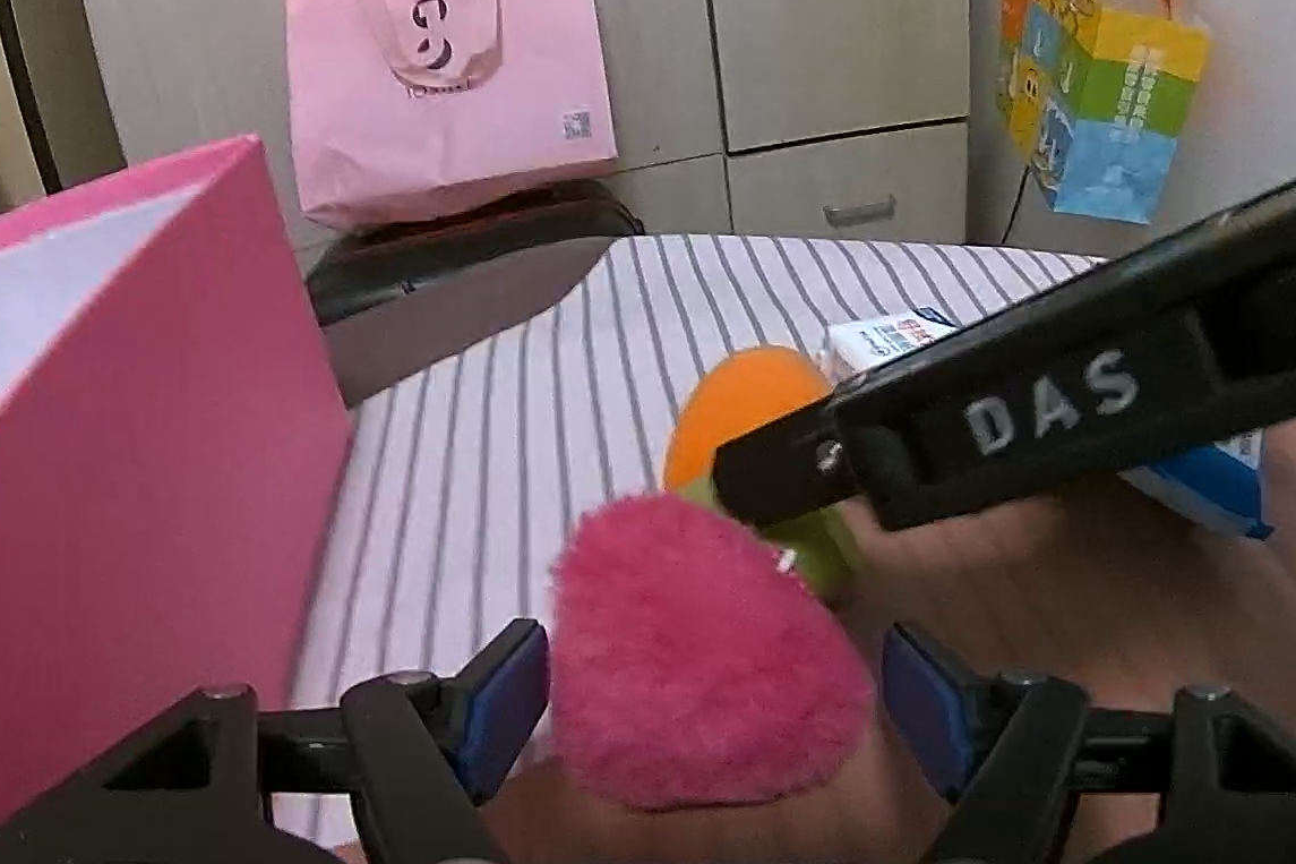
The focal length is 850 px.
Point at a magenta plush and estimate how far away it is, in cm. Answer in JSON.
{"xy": [701, 673], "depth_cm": 14.6}
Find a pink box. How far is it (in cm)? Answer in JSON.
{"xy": [53, 398], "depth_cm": 11.1}
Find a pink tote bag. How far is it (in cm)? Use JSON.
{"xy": [449, 85], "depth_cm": 73.6}
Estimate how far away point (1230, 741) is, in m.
0.078
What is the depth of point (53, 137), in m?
0.811
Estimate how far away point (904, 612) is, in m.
0.200
